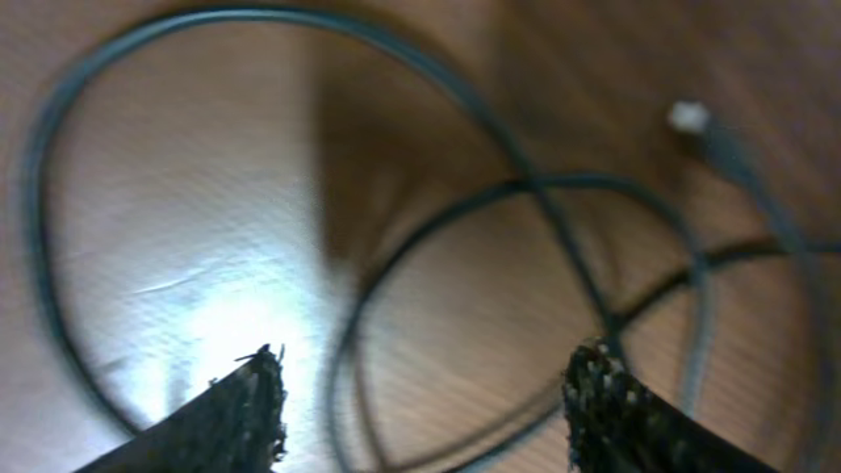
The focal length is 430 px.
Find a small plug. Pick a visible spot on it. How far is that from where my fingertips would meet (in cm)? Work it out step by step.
Where the fingertips would meet: pixel (415, 391), depth ≈ 9.5 cm
Small plug: pixel (690, 120), depth ≈ 13.5 cm
Ahead = object depth - fingertip depth = 13.5 - 9.5 = 4.0 cm
Right of the fingertips ≈ 8.8 cm
Down from the fingertips ≈ -7.1 cm
Total distance = √(ahead² + right² + down²) = √(4.0² + 8.8² + (-7.1)²) = 12.0 cm
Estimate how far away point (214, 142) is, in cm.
11.8
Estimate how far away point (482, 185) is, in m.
0.13
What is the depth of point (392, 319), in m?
0.14
